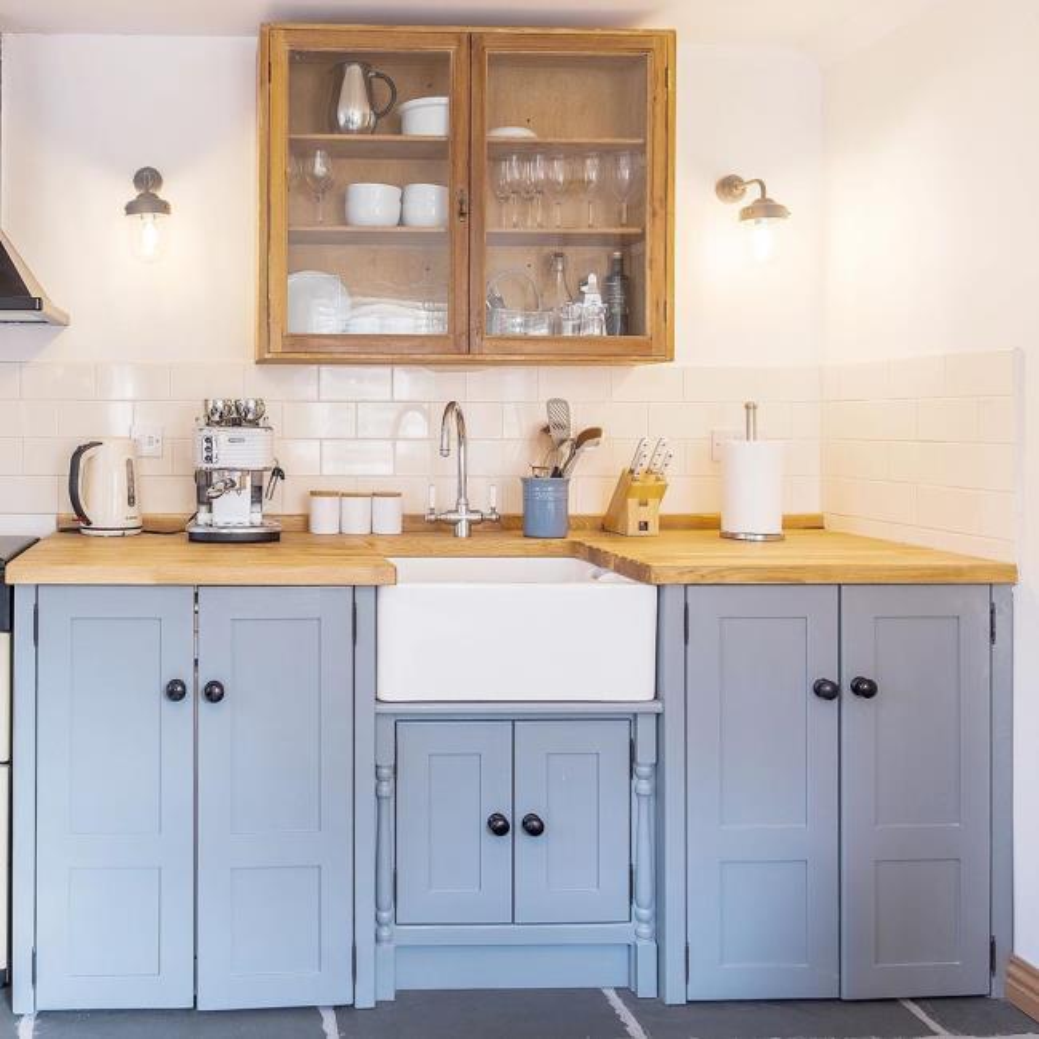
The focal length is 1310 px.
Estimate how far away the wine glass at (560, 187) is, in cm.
312.1
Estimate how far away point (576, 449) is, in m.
3.24
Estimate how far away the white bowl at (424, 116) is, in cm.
304.1
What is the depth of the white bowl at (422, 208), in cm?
306.2
